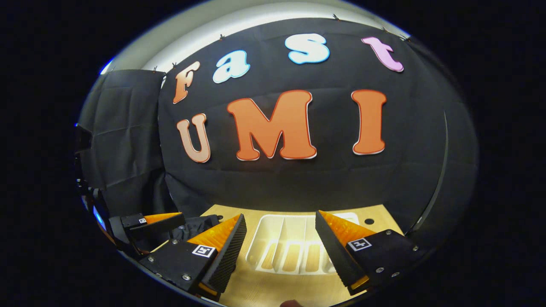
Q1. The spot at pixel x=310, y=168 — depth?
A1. 578 mm

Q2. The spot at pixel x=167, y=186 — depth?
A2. 860 mm

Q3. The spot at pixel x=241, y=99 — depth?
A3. 535 mm

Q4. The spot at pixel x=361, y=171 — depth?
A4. 518 mm

